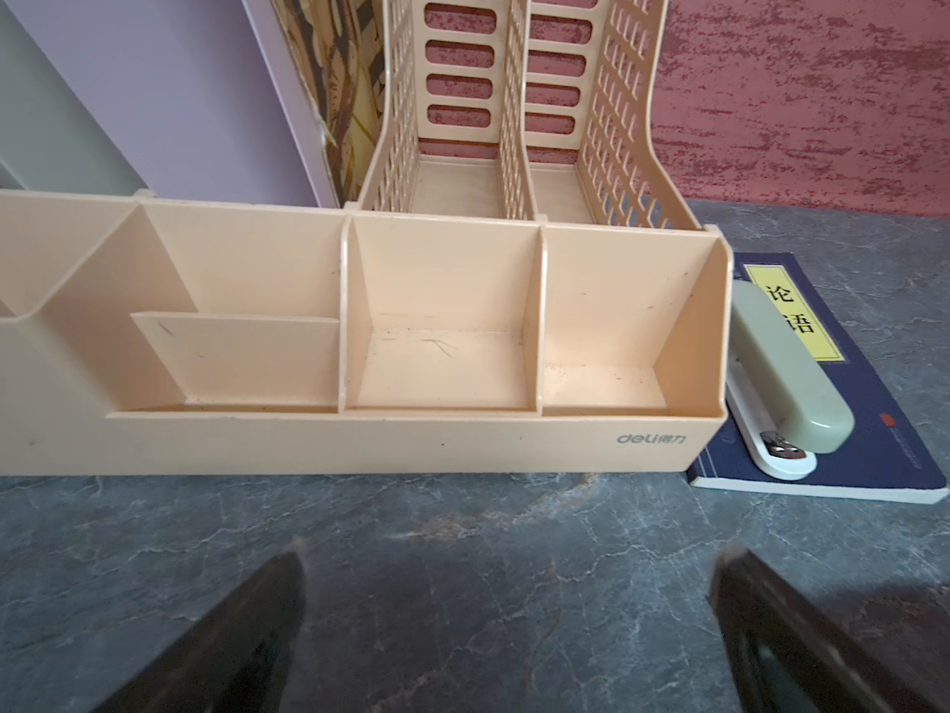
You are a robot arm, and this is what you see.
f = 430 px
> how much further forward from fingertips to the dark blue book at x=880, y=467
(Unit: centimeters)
Approximately 10.4 cm.
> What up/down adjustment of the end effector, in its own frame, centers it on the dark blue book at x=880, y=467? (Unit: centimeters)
7.1 cm down.
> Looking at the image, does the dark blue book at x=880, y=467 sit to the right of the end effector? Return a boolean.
True
